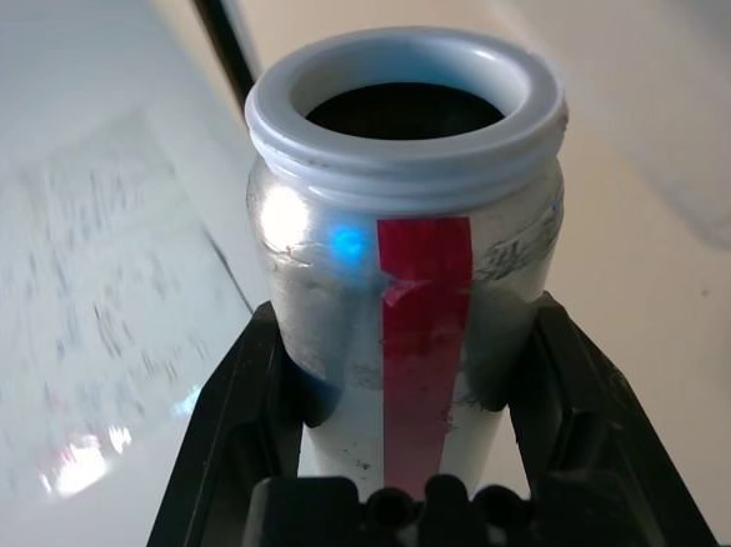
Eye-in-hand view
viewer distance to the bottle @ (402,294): 6.6 centimeters
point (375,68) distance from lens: 7.9 centimeters
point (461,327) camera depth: 7.2 centimeters
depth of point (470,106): 8.1 centimeters
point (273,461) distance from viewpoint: 8.2 centimeters
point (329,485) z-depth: 6.3 centimeters
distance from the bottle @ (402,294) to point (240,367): 3.6 centimeters
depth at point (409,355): 7.5 centimeters
